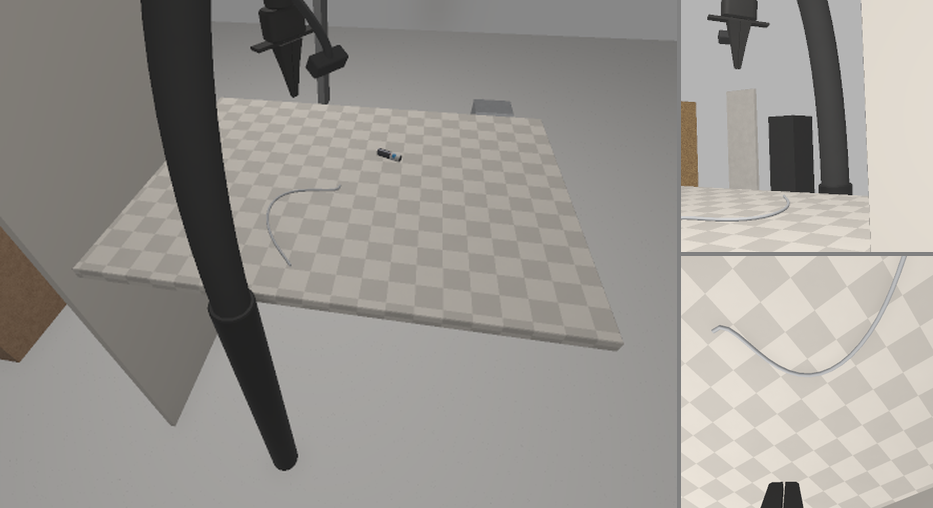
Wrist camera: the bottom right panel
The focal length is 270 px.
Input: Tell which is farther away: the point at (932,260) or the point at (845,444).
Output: The point at (845,444)
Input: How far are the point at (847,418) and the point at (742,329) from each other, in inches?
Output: 9.2 inches
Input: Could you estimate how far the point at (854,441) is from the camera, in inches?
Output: 19.7 inches
